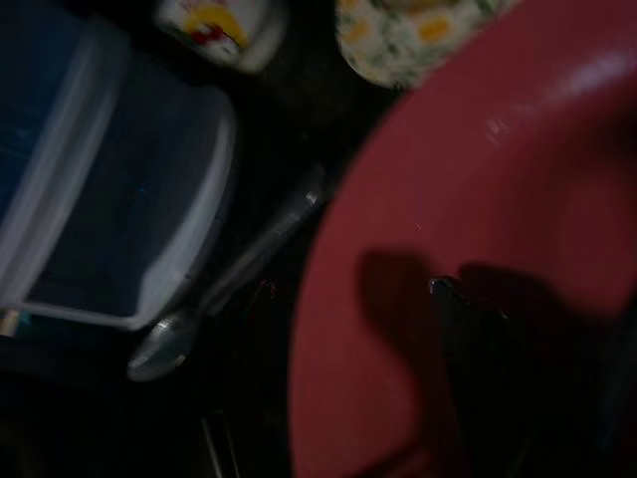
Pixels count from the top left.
3D distance between the loose spoon near (229, 285) and the spot at pixel (301, 444) = 14.1 centimetres
the spot at pixel (376, 342) → the spot at pixel (123, 313) length = 22.3 centimetres
estimated 3D distance, the spot at pixel (397, 444) to the spot at pixel (542, 292) = 6.3 centimetres
the loose spoon near (229, 285) depth value = 26.1 centimetres
closer to viewer the spot at pixel (123, 313) vs the spot at pixel (397, 444) = the spot at pixel (397, 444)
